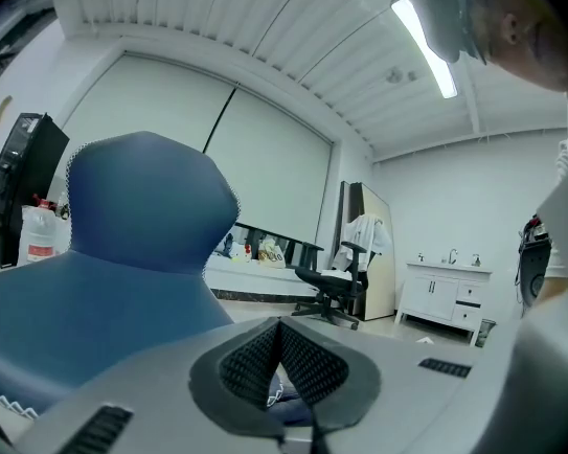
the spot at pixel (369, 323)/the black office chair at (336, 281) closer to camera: the black office chair at (336, 281)
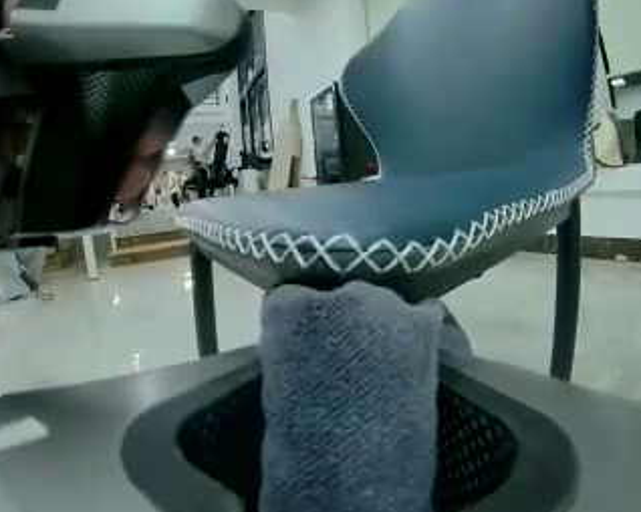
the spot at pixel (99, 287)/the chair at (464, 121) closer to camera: the chair at (464, 121)
